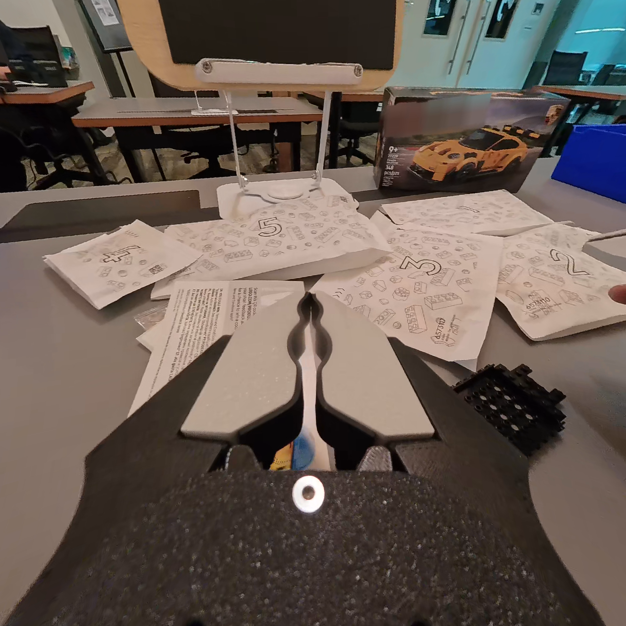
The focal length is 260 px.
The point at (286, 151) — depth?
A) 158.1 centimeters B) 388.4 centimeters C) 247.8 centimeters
C
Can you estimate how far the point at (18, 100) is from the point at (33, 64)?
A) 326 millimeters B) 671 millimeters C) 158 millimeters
A
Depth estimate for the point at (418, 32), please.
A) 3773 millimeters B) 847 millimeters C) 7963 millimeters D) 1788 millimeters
A
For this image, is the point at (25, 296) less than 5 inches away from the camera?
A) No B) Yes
A
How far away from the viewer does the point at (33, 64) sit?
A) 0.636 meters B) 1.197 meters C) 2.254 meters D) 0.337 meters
B
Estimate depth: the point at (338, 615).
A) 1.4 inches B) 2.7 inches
A
